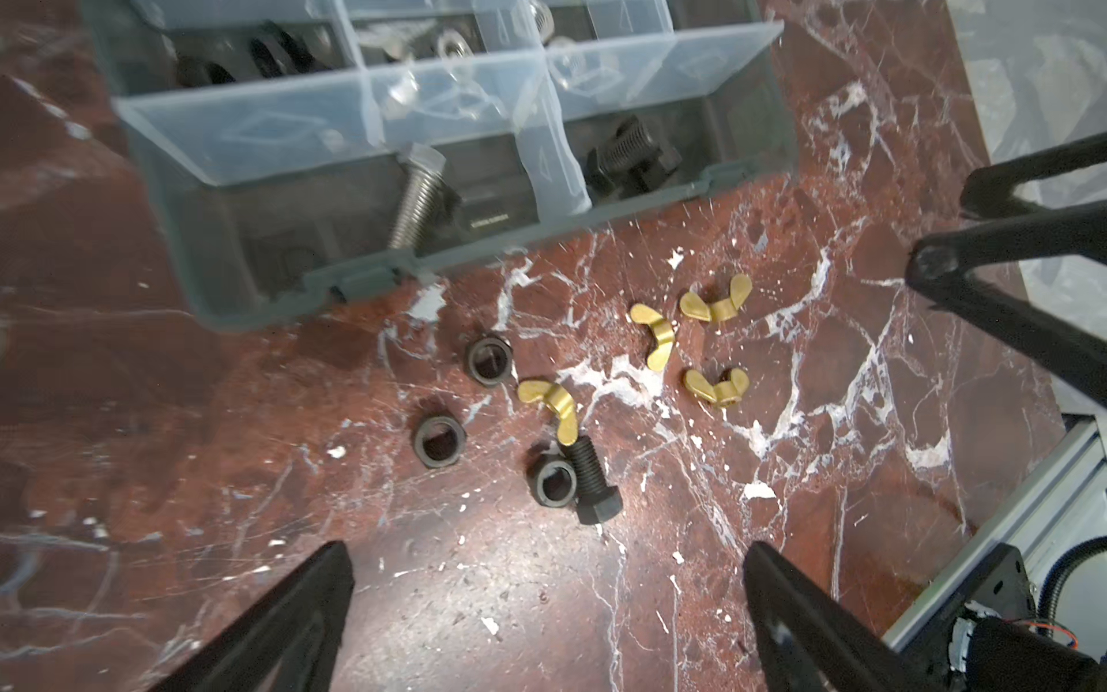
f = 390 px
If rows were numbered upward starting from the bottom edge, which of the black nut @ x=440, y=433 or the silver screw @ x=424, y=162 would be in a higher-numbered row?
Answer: the silver screw
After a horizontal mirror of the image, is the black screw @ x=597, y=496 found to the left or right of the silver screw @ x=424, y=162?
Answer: left
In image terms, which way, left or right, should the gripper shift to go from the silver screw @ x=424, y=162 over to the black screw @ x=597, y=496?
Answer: right
